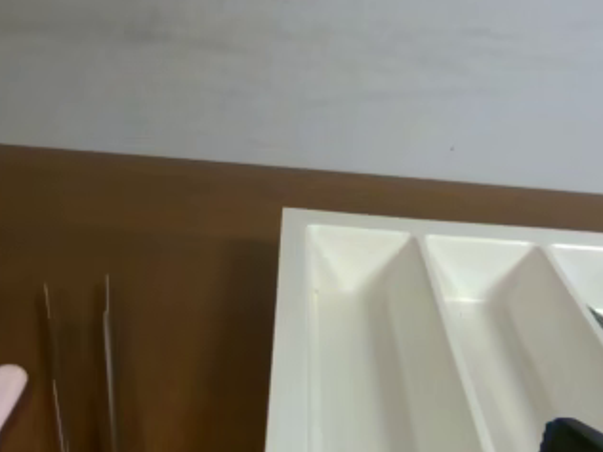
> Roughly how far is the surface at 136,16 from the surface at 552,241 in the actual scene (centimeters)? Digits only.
39.8
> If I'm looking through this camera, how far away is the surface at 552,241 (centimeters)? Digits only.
42.9
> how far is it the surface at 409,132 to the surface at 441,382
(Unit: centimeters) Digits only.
33.6
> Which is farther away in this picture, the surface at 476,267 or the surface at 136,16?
surface at 136,16
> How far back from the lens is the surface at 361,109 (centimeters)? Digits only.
59.7
